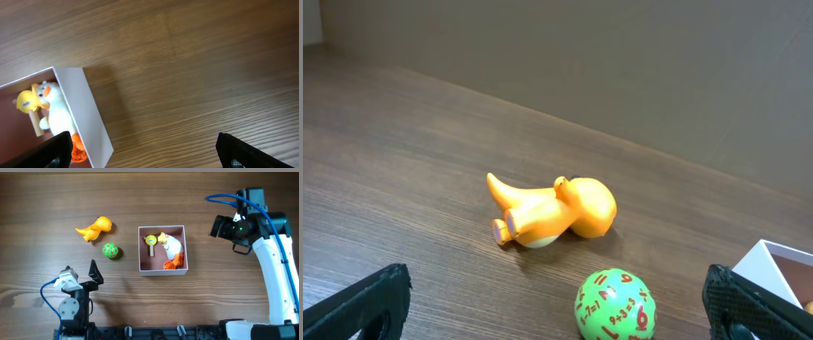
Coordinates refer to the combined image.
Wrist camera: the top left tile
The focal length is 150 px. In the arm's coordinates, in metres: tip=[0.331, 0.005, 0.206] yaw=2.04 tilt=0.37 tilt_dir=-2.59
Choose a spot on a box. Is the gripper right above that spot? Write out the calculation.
Box: at (89, 112)
Where the gripper would land: (151, 94)
Error right in the image ≈ -0.117 m
Error up in the image ≈ -0.029 m
Image right, in the arm's axes = (cos(yaw), sin(yaw)) = (cos(2.04), sin(2.04)) = (-0.452, 0.892)
Image up, in the arm's axes = (-sin(yaw), cos(yaw)) = (-0.892, -0.452)
Move = error right * image right + error up * image up = -0.117 * (-0.452, 0.892) + (-0.029) * (-0.892, -0.452) = (0.079, -0.091) m
Target = tip + move = (0.331, 0.005) + (0.079, -0.091) = (0.410, -0.086) m
Distance to move = sqrt(0.079^2 + (-0.091)^2) = 0.121 m
Lined up (within 0.02 m)? 0.121 >= 0.02, so no
